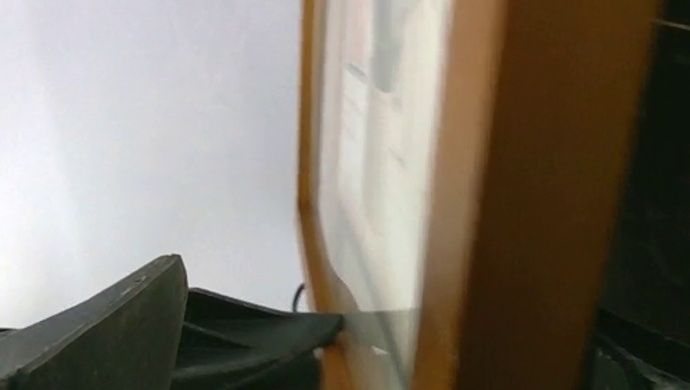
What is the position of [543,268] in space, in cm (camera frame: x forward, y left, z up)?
(8.5, -2.8, -1.1)

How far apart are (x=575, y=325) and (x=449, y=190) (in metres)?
0.03

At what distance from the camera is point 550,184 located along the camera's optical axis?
0.08m

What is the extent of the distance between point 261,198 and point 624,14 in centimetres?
89.5

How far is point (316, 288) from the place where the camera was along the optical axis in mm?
315

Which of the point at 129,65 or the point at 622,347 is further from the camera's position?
the point at 129,65

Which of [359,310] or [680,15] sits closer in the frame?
[680,15]

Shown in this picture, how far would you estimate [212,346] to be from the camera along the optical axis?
26.0 centimetres

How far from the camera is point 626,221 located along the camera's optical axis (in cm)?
13.8

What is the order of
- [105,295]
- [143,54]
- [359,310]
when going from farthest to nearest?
[143,54], [359,310], [105,295]

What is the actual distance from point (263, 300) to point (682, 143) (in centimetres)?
94.8

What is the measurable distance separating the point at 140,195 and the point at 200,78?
209 millimetres

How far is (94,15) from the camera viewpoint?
823 mm

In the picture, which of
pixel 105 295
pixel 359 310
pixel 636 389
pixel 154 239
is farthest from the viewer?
pixel 154 239

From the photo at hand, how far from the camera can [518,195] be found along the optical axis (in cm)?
8.2

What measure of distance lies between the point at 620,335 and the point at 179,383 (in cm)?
18.3

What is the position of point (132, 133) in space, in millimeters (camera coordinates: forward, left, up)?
(889, 317, 92)

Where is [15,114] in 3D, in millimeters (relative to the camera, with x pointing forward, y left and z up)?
(855, 475, 117)

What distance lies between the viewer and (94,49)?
2.752ft

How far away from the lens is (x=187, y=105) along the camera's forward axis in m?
0.88

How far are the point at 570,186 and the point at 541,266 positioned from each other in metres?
0.01

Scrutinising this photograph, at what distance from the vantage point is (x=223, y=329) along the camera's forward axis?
0.890 ft
